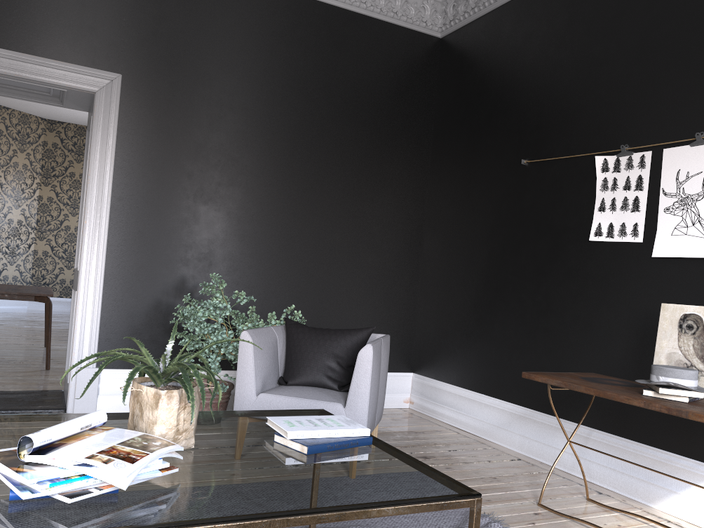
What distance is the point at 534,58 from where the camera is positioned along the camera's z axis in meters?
4.77

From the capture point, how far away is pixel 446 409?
5308mm

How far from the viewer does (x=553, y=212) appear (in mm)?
4446

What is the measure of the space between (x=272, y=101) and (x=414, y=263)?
195cm

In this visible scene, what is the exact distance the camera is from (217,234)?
503cm

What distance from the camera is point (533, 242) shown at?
4590mm

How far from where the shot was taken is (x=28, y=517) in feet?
4.31

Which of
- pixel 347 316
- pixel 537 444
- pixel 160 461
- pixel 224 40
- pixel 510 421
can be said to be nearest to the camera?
pixel 160 461

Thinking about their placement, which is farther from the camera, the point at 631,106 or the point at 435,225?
the point at 435,225

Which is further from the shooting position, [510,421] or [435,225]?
[435,225]

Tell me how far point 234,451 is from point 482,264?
3.53m

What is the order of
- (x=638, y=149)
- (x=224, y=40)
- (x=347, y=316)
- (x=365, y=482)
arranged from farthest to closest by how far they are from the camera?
(x=347, y=316) > (x=224, y=40) > (x=638, y=149) > (x=365, y=482)

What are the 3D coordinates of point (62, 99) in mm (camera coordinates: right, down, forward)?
(-2295, -1303, 4958)

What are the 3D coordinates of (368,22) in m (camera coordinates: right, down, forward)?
(0.15, -2.16, 5.62)

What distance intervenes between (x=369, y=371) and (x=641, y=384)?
1451 millimetres

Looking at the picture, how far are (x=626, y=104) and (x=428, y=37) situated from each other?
8.10 ft

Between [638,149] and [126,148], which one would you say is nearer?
[638,149]

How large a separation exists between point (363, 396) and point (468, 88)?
3243 millimetres

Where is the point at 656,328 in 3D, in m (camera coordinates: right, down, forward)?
(1.78, 0.38, 3.62)

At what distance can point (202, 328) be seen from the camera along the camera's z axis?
4091 mm

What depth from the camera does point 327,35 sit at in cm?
545

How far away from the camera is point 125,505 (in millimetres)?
1423

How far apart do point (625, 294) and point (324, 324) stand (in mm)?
2550
